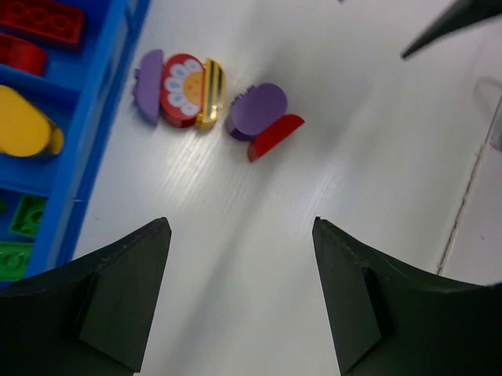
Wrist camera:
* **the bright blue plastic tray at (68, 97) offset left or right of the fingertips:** left: 14.1cm
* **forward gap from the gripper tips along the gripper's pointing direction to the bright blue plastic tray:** 13.2cm
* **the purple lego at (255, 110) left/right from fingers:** right: 0.9cm
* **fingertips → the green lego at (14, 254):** 22.3cm
